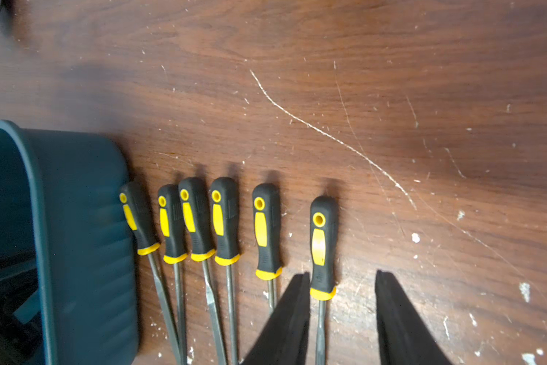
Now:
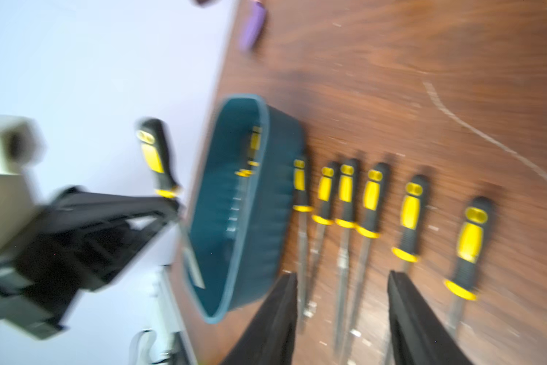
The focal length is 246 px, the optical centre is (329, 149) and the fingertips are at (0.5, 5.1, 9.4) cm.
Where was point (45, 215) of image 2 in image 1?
out of view
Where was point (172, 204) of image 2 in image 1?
out of view
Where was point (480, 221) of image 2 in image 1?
[320, 225]
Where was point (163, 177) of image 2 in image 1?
out of view
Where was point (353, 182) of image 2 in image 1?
[193, 208]
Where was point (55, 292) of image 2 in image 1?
out of view
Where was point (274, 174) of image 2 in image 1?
[83, 224]
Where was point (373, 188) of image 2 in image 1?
[217, 210]
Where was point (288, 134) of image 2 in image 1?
[90, 165]
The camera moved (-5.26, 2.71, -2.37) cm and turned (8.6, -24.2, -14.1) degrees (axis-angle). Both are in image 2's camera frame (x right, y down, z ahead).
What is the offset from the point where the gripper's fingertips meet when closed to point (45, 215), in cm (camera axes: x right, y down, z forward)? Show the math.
In image 1: out of view, so can't triangulate
Depth by eye ≈ 18.9 cm
Right of the camera ≈ -22.0 cm
Down from the camera ≈ 4.8 cm
Offset = (right, down, depth) − fingertips = (-22.0, 4.8, 18.9) − (0.5, 5.1, 9.4) = (-22.5, -0.3, 9.5) cm
If I closed now, would that point be between the fingertips? no
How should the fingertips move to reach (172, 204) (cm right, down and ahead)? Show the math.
In image 1: out of view, so can't triangulate
Depth by eye ≈ 21.3 cm
Right of the camera ≈ -13.7 cm
Down from the camera ≈ 4.5 cm
Offset = (right, down, depth) − fingertips = (-13.7, 4.5, 21.3) − (0.5, 5.1, 9.4) = (-14.2, -0.6, 11.9) cm
If I closed now, would that point be between the fingertips? no
